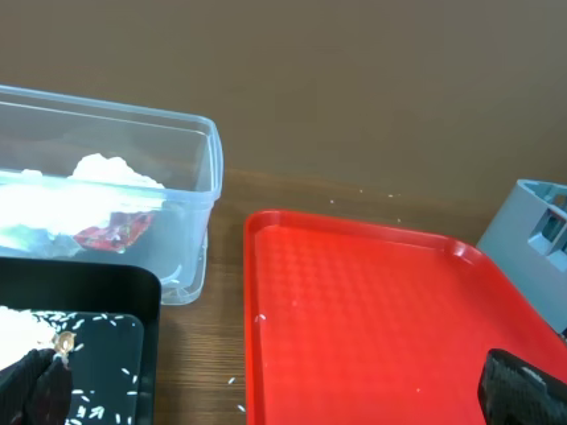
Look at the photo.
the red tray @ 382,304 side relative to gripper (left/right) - right
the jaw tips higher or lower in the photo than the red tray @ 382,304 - lower
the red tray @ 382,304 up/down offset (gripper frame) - 181 mm down
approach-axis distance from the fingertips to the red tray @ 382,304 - 264 mm
